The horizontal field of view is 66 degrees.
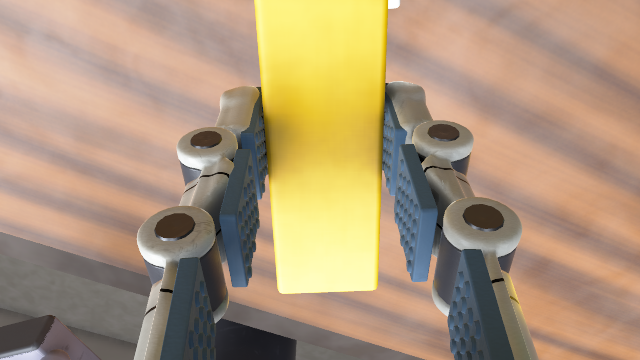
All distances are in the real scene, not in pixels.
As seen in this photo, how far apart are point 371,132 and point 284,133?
25 millimetres

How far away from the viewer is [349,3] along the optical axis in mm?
123

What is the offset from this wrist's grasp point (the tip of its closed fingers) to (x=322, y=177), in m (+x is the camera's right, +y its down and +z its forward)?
(-0.001, 0.008, 0.005)

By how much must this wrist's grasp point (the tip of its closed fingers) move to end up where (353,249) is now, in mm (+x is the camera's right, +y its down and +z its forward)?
(9, 31, 18)

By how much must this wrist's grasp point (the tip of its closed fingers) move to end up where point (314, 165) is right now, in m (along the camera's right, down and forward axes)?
(-0.003, 0.005, 0.004)

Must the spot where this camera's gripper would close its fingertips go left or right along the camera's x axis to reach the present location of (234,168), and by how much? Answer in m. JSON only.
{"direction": "left", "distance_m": 0.021}

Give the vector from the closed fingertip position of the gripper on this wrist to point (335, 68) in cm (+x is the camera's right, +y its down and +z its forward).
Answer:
(0.3, -2.1, -0.9)

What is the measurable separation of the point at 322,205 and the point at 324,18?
0.055 meters

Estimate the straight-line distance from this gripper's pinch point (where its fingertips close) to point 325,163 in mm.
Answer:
5

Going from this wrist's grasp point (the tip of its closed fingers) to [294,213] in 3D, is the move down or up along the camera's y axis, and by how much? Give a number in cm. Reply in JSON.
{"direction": "down", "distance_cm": 1.9}

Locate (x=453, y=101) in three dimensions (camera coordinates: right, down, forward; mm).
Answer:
(80, -47, 296)

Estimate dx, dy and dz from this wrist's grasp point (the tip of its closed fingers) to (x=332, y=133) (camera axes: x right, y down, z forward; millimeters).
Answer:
(2, -4, -1)

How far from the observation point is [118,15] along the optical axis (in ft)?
0.876

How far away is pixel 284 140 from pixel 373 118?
26 mm

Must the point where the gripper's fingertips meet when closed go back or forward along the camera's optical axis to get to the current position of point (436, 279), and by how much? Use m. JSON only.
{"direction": "back", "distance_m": 0.034}

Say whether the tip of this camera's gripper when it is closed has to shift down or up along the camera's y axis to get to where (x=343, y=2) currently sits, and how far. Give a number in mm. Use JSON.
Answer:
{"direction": "up", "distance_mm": 35}

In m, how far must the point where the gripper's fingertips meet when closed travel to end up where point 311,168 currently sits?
0.008

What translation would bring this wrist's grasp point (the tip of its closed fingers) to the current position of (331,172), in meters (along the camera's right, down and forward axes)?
(0.002, 0.007, 0.005)

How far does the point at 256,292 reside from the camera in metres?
0.402

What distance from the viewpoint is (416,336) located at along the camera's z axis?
1.425 ft
